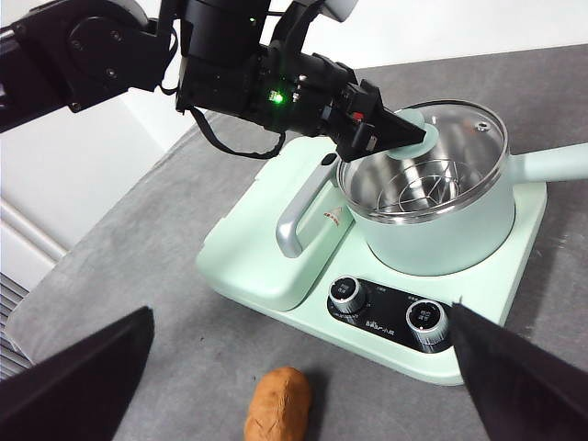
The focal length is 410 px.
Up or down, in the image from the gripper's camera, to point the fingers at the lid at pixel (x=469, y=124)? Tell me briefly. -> Move up in the image.
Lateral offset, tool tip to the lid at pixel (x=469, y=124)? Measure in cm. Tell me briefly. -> For the lid at pixel (x=469, y=124): 15.8 centimetres right.
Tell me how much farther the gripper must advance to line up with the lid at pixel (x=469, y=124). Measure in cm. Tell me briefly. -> About 29.4 centimetres along the axis.
